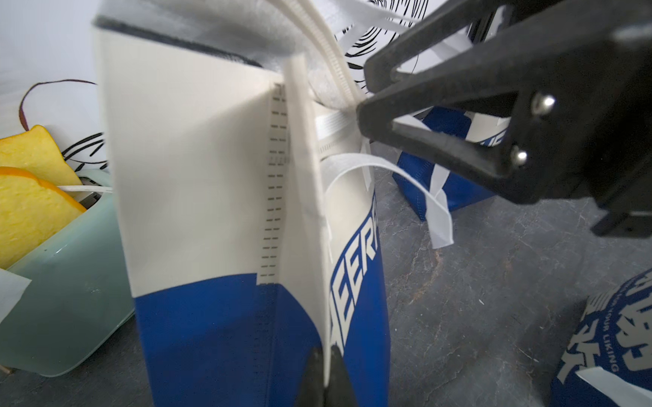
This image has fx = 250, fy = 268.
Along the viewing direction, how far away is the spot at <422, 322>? 37.6 cm
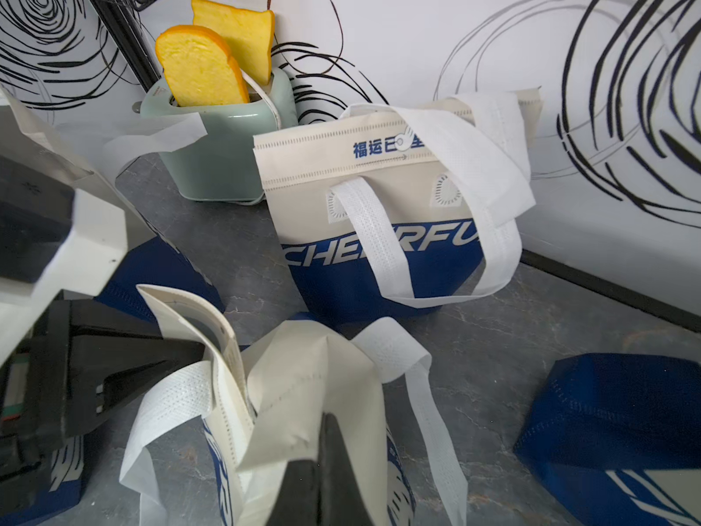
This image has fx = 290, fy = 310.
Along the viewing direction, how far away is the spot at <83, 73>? 50.4 cm
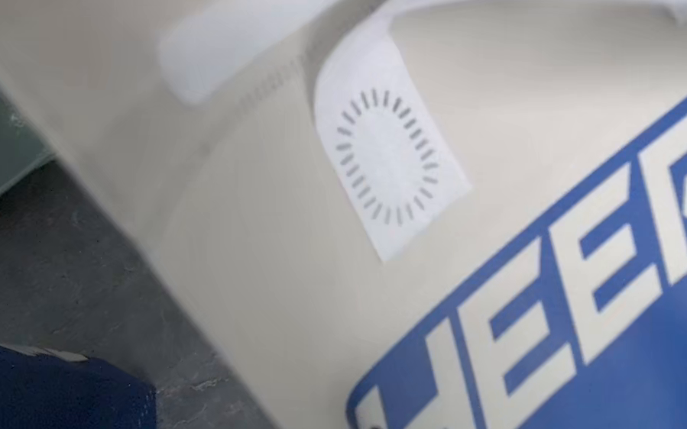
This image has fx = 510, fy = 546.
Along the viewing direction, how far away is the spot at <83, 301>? 31.6 cm
